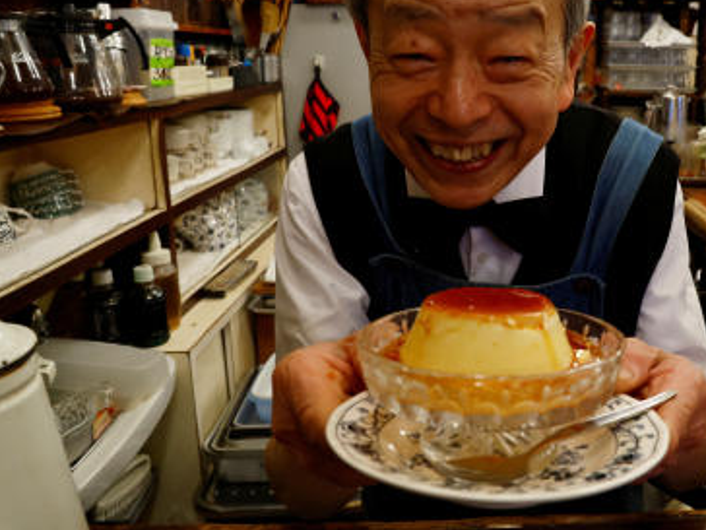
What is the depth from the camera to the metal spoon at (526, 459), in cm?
71.0
